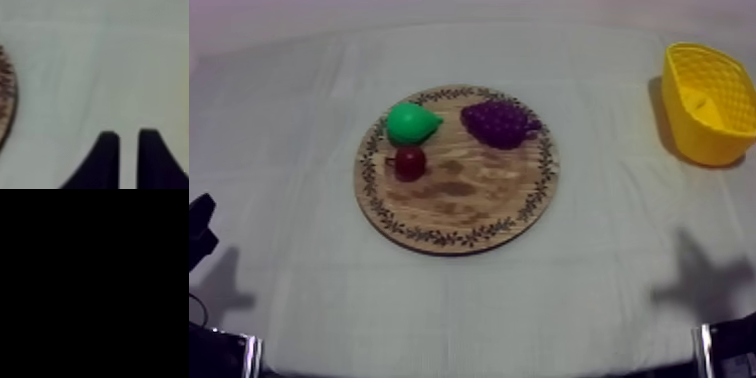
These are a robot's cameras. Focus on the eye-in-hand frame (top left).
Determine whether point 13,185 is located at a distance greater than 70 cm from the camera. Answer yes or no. No.
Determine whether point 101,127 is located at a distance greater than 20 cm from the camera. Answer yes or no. Yes.
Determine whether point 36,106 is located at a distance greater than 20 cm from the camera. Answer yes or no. Yes.
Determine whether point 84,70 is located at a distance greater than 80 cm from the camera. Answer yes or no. No.
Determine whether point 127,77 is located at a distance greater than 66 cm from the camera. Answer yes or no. No.
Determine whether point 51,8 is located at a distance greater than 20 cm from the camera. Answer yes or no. Yes.
